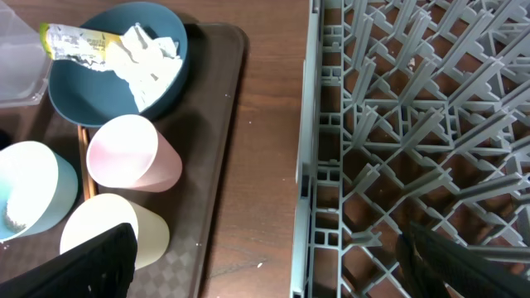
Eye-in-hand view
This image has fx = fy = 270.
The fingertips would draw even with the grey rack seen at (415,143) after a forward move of 7.2 inches.
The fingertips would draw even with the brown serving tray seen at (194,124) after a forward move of 10.5 inches.
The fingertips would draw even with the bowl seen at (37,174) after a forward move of 9.2 inches.
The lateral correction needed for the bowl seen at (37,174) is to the left.
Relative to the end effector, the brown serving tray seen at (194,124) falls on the left.
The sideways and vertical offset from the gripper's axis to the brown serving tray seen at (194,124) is 3.7 inches to the left and 2.0 inches down.
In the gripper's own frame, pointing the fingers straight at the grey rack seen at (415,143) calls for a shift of 6.2 inches to the right and 1.6 inches down.
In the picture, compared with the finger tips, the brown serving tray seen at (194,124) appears higher.
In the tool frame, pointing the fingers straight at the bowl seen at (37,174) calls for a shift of 11.9 inches to the left and 4.3 inches down.
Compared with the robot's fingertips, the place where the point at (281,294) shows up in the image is lower.
